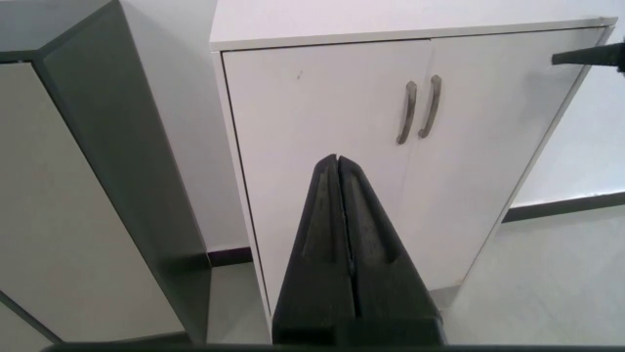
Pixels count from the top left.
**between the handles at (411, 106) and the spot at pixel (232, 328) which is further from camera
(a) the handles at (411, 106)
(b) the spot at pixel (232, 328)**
b

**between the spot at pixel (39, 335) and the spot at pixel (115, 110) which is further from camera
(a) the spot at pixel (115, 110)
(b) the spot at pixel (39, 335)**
b

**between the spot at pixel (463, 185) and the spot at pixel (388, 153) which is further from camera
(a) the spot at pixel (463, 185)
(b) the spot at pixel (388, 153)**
a

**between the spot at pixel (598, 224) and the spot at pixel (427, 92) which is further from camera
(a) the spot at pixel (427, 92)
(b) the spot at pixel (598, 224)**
b

